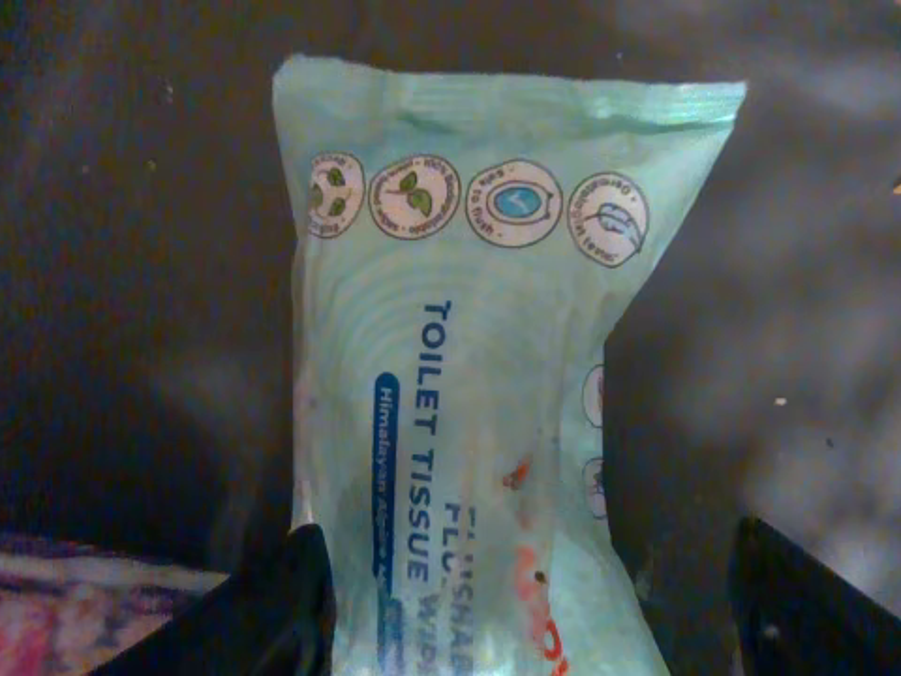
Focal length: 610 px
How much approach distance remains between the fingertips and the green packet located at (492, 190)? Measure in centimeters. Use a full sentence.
In the pointing direction, the distance still to close between the jaws and the green packet located at (492, 190) is 2.0 centimeters.
